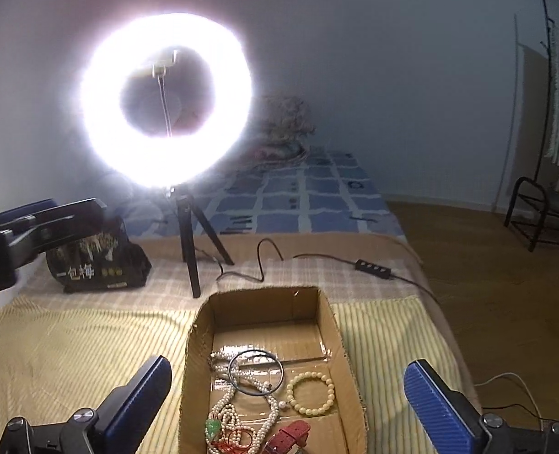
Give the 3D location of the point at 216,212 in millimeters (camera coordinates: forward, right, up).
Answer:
(854, -193, 48)

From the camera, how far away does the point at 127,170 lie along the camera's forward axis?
1.387 ft

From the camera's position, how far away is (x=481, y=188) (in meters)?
1.636

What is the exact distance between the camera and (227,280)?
518 mm

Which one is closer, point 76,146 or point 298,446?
point 298,446

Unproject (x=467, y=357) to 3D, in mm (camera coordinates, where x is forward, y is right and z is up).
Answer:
(659, 589, -379)

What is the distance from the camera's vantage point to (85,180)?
0.825 meters

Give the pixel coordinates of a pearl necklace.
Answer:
(222, 408)

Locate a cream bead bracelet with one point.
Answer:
[311, 413]

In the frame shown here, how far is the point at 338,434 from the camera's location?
0.787 feet

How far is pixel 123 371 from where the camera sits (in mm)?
325

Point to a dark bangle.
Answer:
[233, 371]

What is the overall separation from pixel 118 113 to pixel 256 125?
0.798 metres

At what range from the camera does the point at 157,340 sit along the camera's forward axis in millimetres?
382

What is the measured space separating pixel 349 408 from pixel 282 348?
0.445 feet

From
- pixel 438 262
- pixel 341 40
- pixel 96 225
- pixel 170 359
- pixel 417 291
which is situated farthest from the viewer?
pixel 341 40

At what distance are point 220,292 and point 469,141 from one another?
188.0 cm

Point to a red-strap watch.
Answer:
(288, 438)

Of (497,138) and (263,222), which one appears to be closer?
(263,222)

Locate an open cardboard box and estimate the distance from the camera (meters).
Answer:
(265,310), 0.398 meters

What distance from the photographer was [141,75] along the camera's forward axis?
1.170 feet

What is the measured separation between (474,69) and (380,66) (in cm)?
64.8
